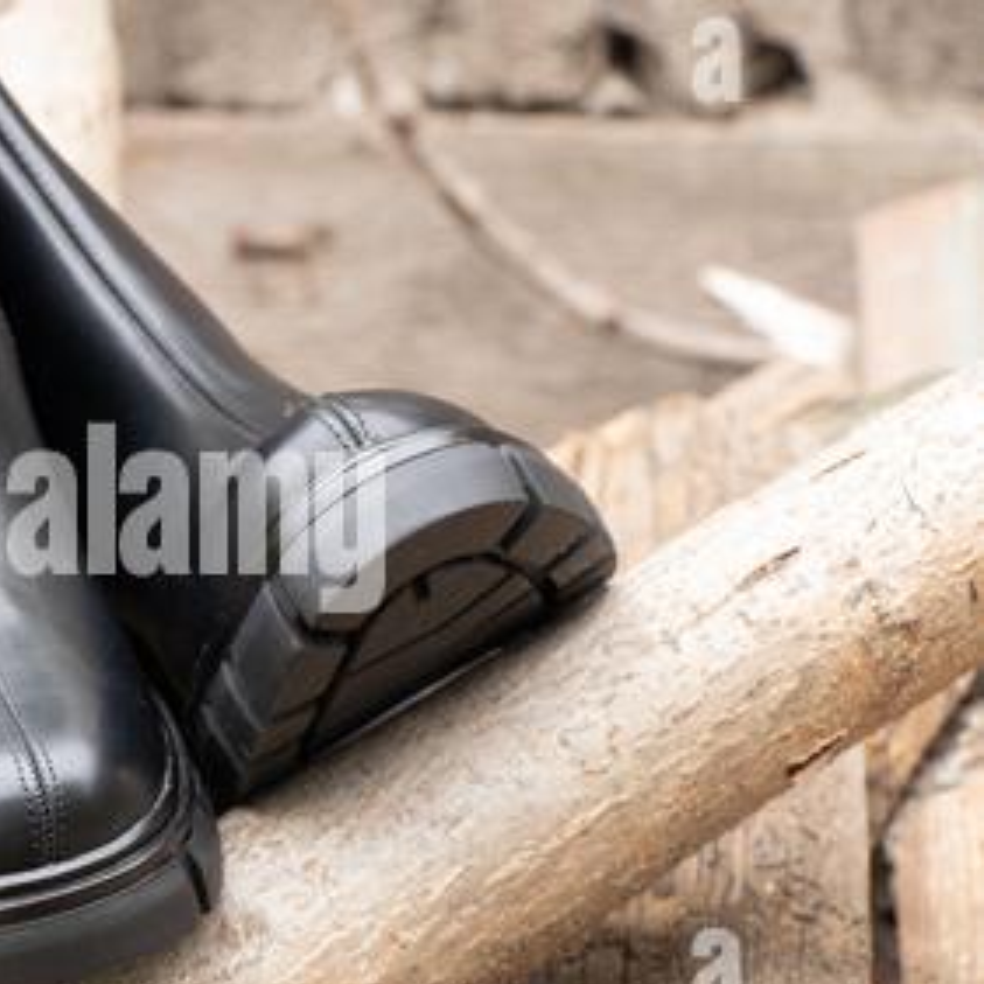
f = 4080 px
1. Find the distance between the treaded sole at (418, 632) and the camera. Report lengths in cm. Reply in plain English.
The treaded sole at (418, 632) lies at roughly 96.4 cm from the camera.
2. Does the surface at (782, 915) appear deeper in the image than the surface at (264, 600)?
Yes.
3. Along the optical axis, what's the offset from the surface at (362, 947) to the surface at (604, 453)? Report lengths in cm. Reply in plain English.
The range offset of the surface at (604, 453) beyond the surface at (362, 947) is 39.0 cm.
